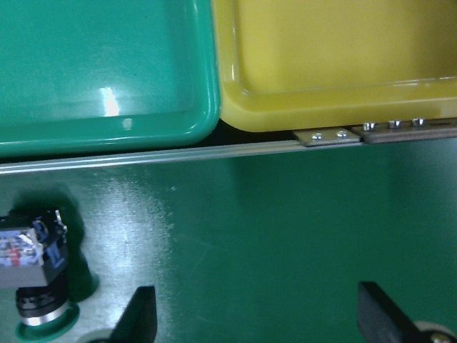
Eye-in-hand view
1. Which way should the yellow tray at pixel (305,63) slide to get closer to the centre of the photo, left or right?
left
2. To move the yellow tray at pixel (305,63) off the picture by the shortest route, should it be slid right or left?
right
